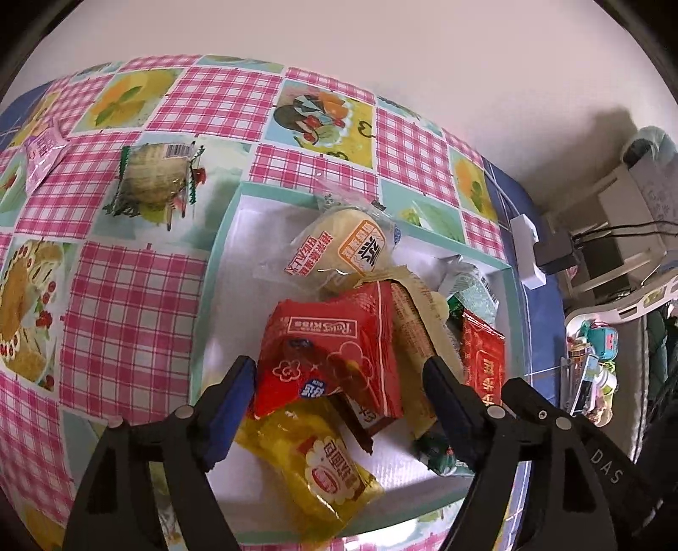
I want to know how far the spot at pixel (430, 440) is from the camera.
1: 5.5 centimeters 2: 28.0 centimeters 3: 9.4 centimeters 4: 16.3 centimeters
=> 4
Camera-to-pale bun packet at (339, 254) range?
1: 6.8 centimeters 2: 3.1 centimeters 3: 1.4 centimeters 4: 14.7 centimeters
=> 4
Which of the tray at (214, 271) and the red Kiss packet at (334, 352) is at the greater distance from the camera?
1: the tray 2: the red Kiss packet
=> 1
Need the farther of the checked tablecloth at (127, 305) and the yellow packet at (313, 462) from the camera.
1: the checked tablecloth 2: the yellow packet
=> 1
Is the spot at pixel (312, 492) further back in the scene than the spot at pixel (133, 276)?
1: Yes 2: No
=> 2
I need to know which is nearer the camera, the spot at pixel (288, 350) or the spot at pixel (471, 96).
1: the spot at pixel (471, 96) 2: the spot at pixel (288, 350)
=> 2
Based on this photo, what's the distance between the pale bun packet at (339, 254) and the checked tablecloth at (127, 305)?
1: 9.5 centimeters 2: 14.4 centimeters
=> 2
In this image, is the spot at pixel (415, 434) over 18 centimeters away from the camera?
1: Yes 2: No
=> 2
